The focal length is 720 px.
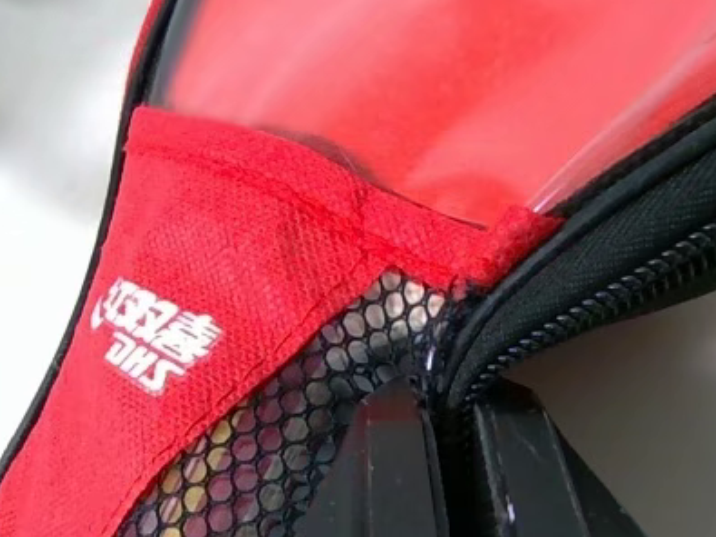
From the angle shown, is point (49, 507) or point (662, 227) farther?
point (49, 507)

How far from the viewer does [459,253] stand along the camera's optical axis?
9.4cm

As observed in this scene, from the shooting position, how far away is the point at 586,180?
8.4 centimetres

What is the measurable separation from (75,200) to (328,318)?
0.410 feet

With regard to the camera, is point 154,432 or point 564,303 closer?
point 564,303

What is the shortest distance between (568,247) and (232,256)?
53 mm

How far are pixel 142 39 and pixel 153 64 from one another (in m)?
0.011

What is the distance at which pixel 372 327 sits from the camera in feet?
0.317

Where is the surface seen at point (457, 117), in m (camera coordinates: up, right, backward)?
(0.024, 0.016, -0.115)

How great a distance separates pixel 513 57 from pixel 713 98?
0.138 ft

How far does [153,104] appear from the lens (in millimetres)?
166

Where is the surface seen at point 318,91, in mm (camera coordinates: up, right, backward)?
(32, -7, -135)

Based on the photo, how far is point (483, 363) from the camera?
0.079 m

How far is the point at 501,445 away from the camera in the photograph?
0.071 metres

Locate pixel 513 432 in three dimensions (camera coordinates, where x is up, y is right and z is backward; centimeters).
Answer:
(-1.7, 1.6, -7.2)

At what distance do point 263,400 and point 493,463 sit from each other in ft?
0.135

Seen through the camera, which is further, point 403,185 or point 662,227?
point 403,185

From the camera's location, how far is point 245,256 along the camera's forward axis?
0.361ft

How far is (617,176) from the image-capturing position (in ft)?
0.257

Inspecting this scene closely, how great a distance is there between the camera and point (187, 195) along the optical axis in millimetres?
122
